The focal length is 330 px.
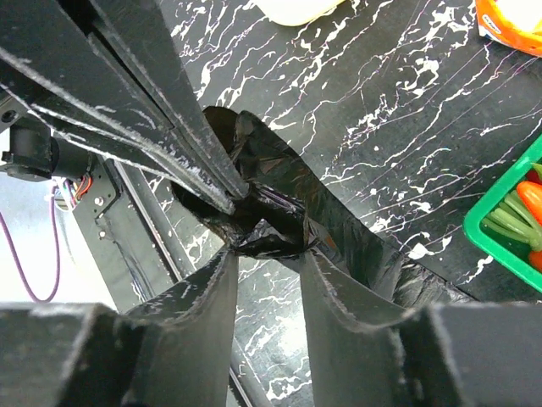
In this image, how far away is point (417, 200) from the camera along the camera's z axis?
1.166ft

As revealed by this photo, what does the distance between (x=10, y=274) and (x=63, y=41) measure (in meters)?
0.760

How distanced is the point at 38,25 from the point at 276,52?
0.398 m

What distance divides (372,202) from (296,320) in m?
0.170

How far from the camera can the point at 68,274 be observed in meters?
0.582

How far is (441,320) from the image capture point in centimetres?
3.3

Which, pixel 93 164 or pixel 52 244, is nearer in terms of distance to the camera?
pixel 93 164

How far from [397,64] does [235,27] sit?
0.232m

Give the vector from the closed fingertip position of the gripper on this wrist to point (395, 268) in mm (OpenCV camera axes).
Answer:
(133, 47, 210)

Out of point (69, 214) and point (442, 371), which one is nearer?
point (442, 371)

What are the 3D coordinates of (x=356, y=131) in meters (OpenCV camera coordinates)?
(0.095, -0.089, 0.386)

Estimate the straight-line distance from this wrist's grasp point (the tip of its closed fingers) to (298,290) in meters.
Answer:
0.271

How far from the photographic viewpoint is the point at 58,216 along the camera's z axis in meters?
0.600

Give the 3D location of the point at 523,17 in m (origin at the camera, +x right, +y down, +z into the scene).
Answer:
(0.221, -0.168, 0.291)

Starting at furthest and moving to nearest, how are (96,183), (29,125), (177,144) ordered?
1. (96,183)
2. (29,125)
3. (177,144)

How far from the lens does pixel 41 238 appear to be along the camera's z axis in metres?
0.618

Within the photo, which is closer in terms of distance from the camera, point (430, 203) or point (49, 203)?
point (430, 203)

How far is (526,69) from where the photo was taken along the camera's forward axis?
321mm

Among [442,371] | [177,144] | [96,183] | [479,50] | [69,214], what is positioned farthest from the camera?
[69,214]

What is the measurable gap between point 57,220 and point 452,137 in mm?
645

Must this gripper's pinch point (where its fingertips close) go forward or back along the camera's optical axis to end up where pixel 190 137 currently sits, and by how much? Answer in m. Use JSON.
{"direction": "back", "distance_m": 0.040}

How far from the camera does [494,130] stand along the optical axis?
32.9 cm

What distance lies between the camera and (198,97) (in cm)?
48.2

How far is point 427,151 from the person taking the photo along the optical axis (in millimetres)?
354

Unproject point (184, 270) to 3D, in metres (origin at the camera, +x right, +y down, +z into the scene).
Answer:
(-0.132, 0.093, 0.484)

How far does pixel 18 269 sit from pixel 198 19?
0.572 metres

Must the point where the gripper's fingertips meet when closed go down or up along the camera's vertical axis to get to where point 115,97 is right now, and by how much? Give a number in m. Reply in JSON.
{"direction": "up", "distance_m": 0.050}
